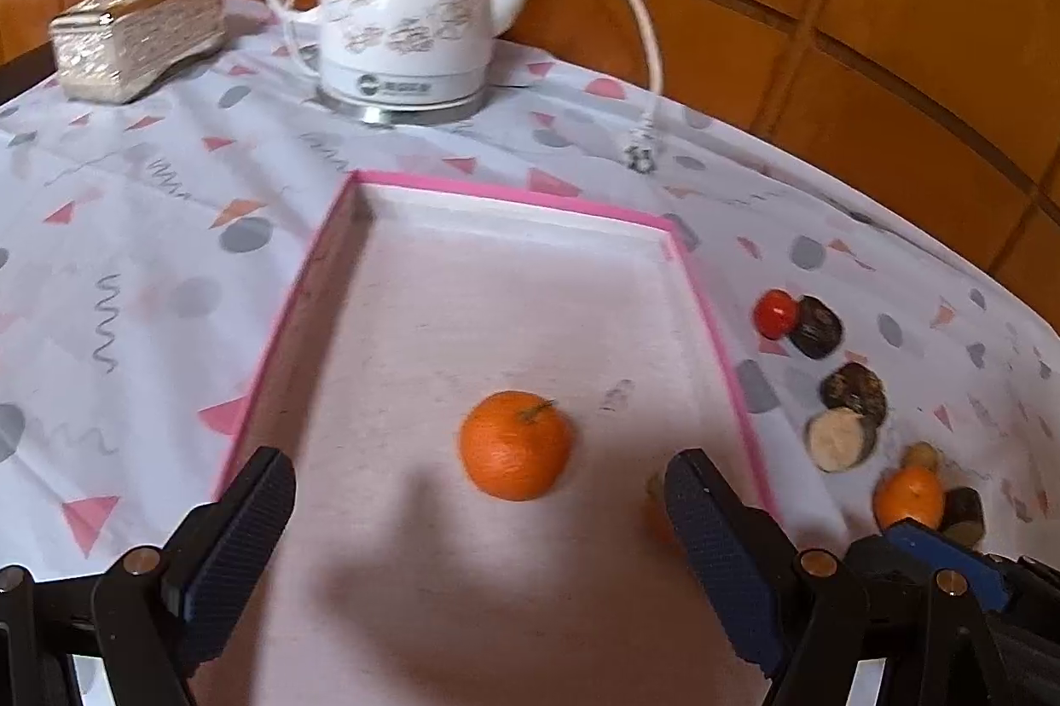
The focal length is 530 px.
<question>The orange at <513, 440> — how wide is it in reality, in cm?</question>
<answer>Approximately 3.7 centimeters.</answer>
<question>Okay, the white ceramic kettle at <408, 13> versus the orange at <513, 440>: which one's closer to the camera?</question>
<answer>The orange.</answer>
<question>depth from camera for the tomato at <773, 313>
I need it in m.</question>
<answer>Approximately 0.272 meters.</answer>
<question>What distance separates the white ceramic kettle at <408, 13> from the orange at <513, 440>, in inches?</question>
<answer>Approximately 12.2 inches.</answer>
